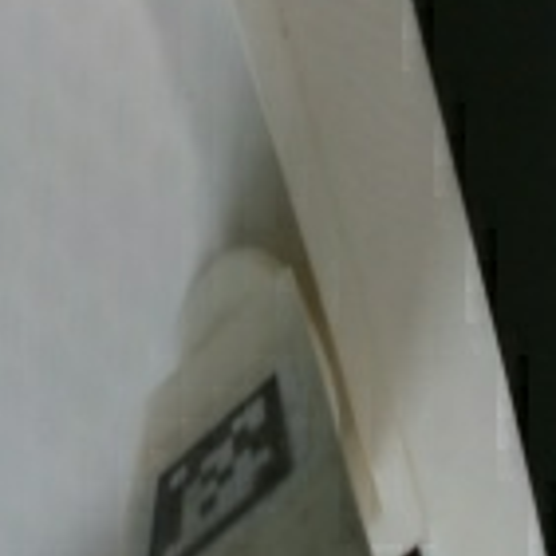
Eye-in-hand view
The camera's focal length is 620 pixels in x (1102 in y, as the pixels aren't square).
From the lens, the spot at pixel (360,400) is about 4.7 inches away.
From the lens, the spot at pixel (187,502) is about 3.3 inches away.
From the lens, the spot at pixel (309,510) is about 2.6 inches away.
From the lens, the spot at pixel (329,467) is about 2.8 inches away.
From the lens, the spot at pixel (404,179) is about 4.5 inches away.
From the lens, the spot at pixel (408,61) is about 4.4 inches away.
